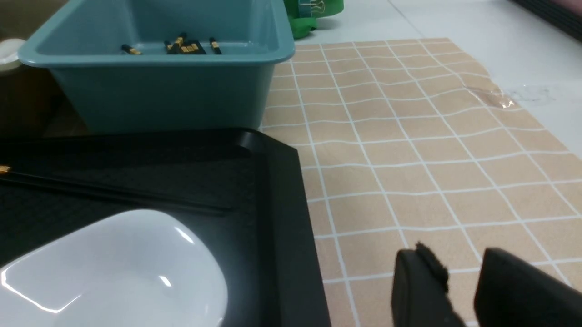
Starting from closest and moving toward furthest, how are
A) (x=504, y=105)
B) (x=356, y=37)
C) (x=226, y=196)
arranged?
(x=226, y=196), (x=504, y=105), (x=356, y=37)

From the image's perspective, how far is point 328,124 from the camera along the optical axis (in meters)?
0.432

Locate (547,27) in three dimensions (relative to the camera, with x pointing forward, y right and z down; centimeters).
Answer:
(64.2, 38.5, -22.3)

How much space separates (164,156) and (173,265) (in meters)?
0.146

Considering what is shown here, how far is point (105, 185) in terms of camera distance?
0.345 meters

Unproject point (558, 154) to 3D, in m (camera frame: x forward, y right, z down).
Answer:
(0.386, 0.241, -0.015)

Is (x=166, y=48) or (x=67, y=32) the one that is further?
(x=166, y=48)

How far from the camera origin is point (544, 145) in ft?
1.308

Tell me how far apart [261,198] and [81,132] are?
213 millimetres

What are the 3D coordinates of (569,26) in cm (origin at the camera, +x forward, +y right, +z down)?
(62.5, 40.9, -21.9)

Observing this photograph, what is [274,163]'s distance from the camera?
32.9cm

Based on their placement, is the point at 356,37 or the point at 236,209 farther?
the point at 356,37

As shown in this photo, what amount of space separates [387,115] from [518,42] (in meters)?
0.296

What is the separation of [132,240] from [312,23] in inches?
17.77

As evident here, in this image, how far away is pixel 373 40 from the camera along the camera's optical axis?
61.1 cm

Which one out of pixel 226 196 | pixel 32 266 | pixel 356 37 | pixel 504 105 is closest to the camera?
pixel 32 266

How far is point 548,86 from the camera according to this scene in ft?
1.615

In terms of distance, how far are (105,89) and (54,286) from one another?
0.173 meters

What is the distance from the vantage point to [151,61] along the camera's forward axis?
12.92 inches

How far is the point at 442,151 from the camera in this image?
39.1 centimetres

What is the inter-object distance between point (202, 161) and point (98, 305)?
0.517ft

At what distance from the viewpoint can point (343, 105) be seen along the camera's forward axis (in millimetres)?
462

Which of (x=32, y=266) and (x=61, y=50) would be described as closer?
(x=32, y=266)
